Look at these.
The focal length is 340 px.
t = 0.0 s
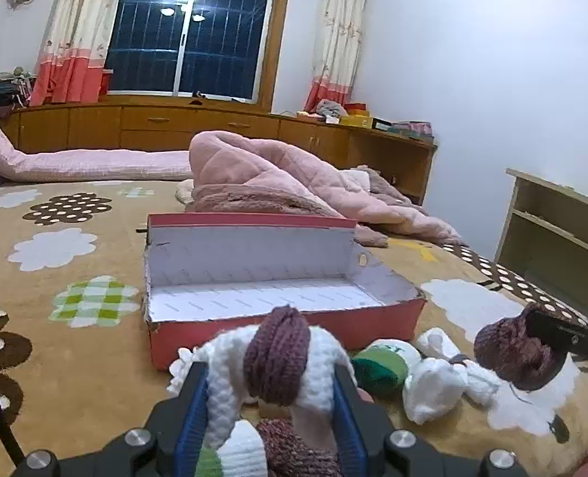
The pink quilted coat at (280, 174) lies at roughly 62.4 cm from the camera.
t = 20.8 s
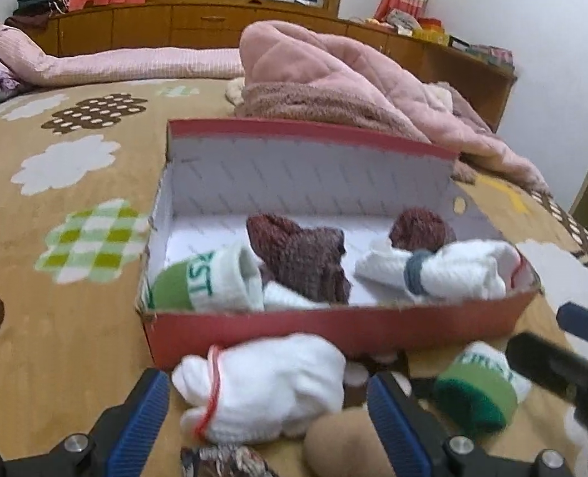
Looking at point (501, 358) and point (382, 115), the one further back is point (382, 115).
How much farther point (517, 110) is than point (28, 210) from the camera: 131.2 cm.
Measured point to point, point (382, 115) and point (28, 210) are 44.7 cm apart.
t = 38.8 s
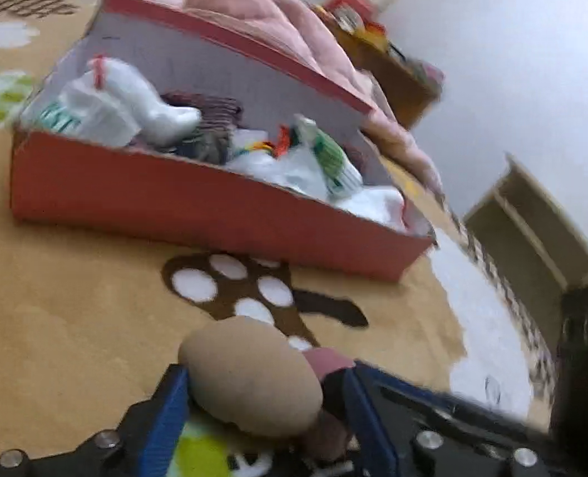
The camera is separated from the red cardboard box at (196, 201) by 14.8 cm.
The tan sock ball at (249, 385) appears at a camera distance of 10.4 cm.
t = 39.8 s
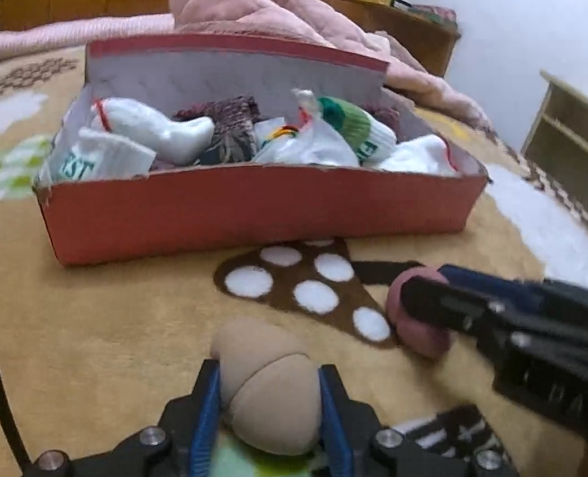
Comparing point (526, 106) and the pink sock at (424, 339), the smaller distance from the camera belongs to the pink sock at (424, 339).
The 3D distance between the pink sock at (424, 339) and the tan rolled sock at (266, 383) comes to 8.2 cm.
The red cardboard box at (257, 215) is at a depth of 16.6 cm.
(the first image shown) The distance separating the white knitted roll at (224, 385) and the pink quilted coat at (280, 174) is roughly 54.8 cm.
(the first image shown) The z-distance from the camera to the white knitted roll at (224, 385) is 10.2 cm.
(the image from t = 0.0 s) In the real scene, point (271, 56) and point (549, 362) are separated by 305.8 cm, point to point.
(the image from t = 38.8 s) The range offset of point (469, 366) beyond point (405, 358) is 4.6 cm.
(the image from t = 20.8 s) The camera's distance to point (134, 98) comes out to 64.2 cm.
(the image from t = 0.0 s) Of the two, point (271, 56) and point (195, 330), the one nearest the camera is point (195, 330).
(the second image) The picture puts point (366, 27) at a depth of 198.0 cm.
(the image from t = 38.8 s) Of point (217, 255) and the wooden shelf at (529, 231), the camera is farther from the wooden shelf at (529, 231).
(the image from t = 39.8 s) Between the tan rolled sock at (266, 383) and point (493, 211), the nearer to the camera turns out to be the tan rolled sock at (266, 383).
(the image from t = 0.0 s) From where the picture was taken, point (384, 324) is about 32.6 cm away.
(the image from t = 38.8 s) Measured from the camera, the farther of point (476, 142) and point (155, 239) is point (476, 142).
